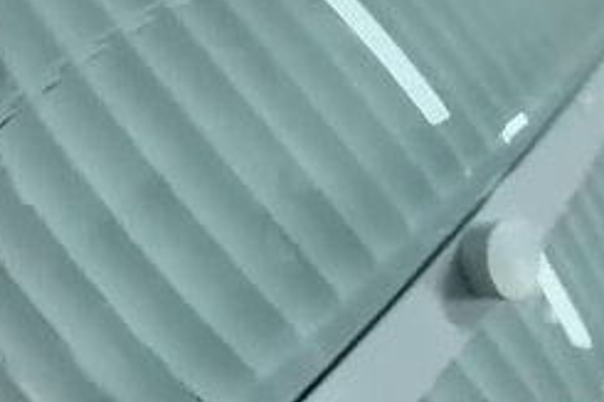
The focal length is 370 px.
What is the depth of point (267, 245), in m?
0.140
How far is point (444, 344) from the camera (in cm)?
12.9
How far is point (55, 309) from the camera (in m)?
0.113
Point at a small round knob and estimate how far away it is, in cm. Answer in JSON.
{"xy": [501, 255], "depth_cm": 12.2}
